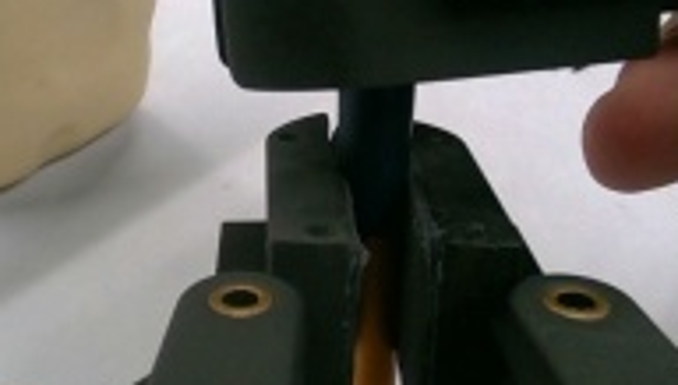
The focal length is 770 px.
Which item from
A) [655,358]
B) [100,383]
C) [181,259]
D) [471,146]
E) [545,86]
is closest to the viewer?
[655,358]

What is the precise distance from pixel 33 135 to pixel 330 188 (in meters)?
0.14

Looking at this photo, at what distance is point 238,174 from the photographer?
0.25 m

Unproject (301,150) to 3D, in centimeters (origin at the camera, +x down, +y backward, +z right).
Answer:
(-0.6, -10.0, -0.5)

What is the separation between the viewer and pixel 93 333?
0.625 ft

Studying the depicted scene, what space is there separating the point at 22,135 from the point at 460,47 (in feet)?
0.52

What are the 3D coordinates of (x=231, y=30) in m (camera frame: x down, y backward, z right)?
(-0.018, -0.085, -0.012)

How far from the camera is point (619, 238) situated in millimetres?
267

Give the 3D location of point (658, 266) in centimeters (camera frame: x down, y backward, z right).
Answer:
(2.4, -26.0, 10.4)

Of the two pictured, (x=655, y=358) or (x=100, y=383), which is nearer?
(x=655, y=358)

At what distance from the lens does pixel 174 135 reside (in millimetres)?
254

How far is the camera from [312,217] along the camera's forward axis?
8.4 centimetres

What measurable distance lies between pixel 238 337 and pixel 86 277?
147mm

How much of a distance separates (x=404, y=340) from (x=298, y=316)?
0.03m

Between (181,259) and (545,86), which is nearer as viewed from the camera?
(181,259)

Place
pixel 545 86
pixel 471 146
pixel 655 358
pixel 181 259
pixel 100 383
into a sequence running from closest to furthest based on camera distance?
pixel 655 358 < pixel 100 383 < pixel 181 259 < pixel 471 146 < pixel 545 86

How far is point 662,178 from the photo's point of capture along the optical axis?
111mm

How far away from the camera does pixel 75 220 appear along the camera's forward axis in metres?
0.22

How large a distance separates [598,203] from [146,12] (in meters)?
0.17

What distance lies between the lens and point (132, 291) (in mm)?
203

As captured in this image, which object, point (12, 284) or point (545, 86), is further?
point (545, 86)

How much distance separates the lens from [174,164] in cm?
24.3

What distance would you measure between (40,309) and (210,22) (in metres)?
0.16
